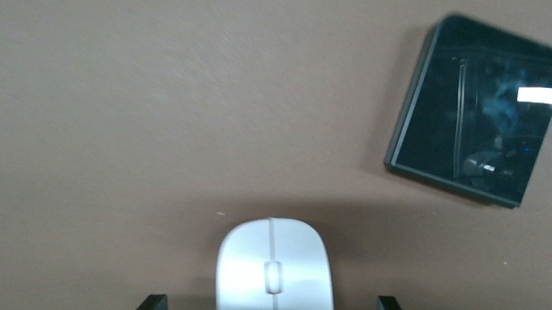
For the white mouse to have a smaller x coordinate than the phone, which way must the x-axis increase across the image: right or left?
right

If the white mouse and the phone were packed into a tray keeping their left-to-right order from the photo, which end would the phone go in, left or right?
right

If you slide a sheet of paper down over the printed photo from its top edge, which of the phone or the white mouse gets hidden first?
the phone

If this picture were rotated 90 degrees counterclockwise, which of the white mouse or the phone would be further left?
the phone

